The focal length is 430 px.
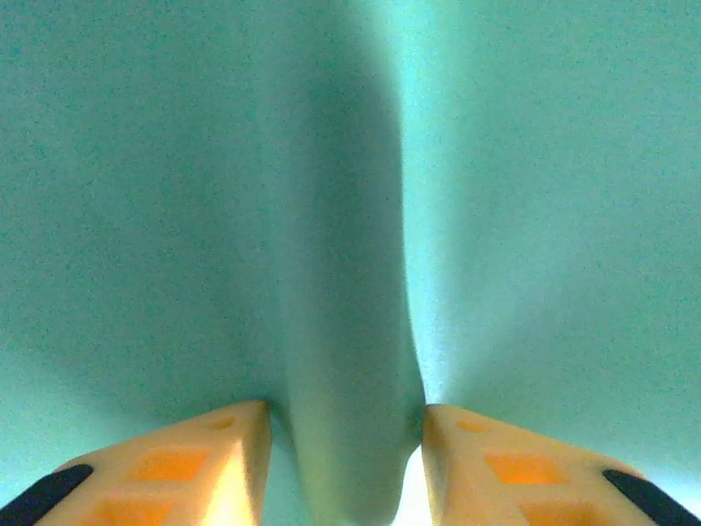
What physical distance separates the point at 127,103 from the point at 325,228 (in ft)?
0.130

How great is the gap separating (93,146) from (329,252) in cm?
4.5

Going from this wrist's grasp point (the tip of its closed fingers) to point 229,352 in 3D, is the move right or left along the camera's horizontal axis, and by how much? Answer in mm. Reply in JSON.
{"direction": "left", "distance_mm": 24}

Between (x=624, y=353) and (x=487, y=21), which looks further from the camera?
(x=624, y=353)

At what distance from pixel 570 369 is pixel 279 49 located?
0.085 meters

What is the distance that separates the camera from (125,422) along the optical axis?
0.311ft

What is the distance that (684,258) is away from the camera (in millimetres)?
83

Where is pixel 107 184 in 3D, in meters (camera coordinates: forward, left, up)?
(0.077, 0.042, 0.015)

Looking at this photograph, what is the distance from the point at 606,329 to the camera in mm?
88

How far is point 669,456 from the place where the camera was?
0.100 meters

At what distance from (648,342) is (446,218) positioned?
0.053m

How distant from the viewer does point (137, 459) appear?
0.219 feet

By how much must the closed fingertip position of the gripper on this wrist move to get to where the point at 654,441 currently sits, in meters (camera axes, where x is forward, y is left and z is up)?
(0.005, -0.071, -0.006)

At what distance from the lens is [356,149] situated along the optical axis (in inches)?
2.85

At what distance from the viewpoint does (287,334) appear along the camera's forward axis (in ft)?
0.276

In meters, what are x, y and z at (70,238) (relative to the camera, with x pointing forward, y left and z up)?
(0.080, 0.051, 0.005)

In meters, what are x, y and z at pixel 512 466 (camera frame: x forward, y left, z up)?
(0.071, -0.028, -0.033)

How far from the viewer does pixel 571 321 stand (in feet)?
0.286

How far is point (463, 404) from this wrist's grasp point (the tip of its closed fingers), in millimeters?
26

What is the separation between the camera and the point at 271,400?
90mm

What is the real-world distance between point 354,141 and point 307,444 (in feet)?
0.205
